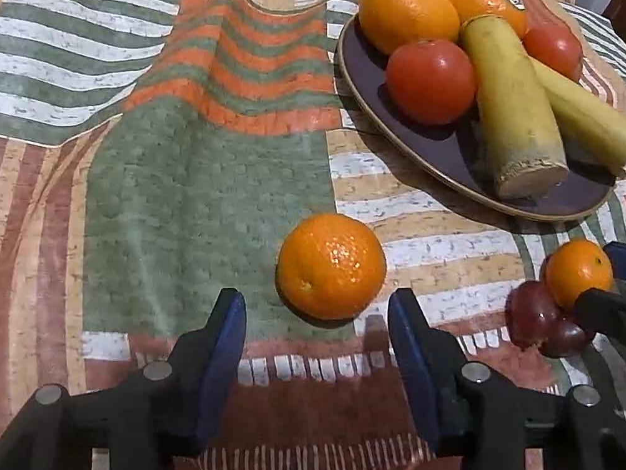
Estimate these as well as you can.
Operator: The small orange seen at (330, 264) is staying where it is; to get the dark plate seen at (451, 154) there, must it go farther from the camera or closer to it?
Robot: closer
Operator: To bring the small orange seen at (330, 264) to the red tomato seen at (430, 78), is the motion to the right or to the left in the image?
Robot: right
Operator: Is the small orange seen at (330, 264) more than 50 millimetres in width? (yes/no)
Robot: no
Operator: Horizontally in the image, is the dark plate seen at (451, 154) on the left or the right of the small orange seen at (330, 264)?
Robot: right
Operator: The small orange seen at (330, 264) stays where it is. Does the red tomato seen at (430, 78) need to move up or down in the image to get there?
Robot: down
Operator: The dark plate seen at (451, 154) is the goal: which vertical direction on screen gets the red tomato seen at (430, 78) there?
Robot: down
